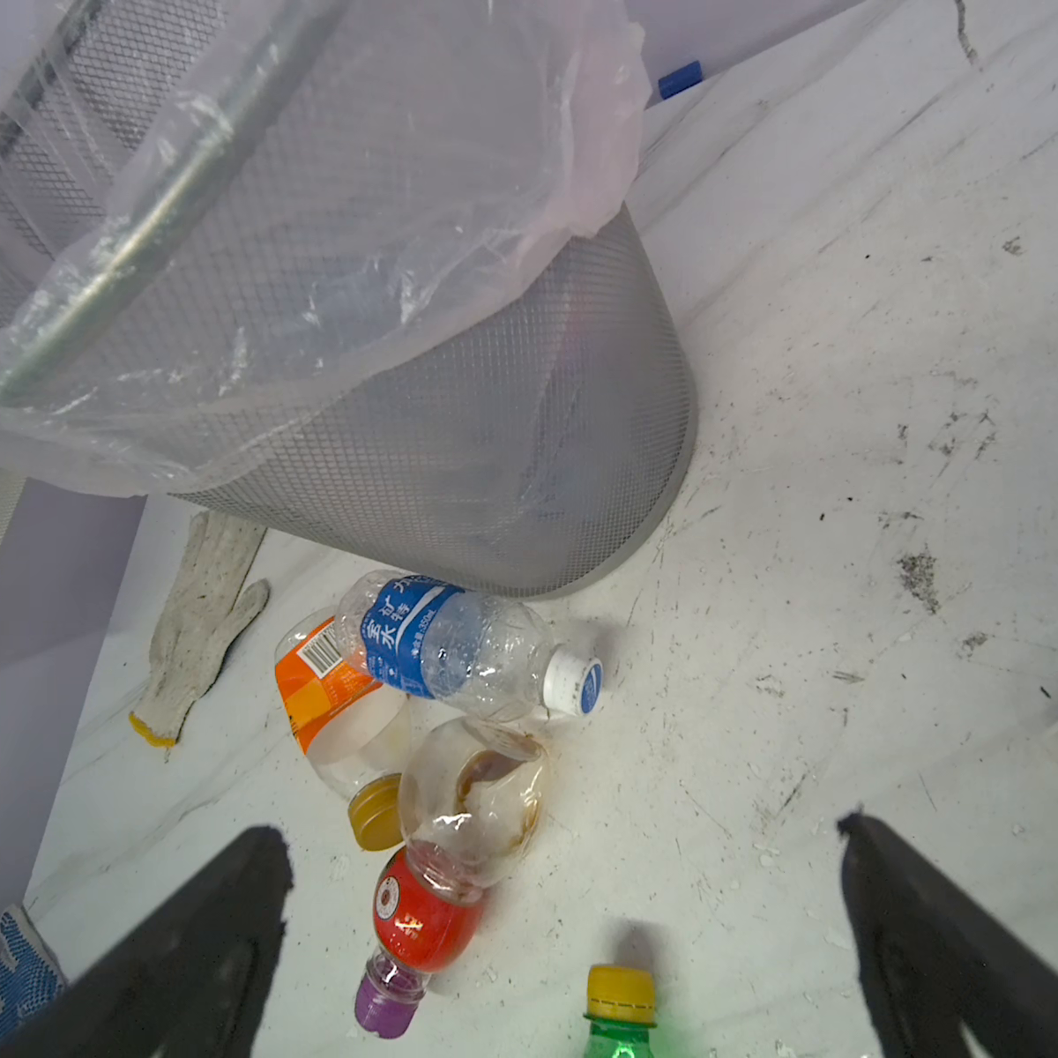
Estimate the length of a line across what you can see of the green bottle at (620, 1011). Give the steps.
Actual size ≈ 2.9 cm
Endpoints: (587, 1011), (655, 1013)
Size in the image = √((655 − 587)² + (1013 − 1011)²) = 68 px
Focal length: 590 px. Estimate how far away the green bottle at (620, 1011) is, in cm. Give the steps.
Depth = focal length × actual size / size in the image = 590 × 2.9 / 68 = 25.2 cm
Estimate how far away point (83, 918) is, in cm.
50.1
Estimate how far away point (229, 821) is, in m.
0.450
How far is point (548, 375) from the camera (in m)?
0.229
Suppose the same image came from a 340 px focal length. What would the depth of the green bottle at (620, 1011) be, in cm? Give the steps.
Depth = focal length × actual size / size in the image = 340 × 2.9 / 68 = 14.5 cm
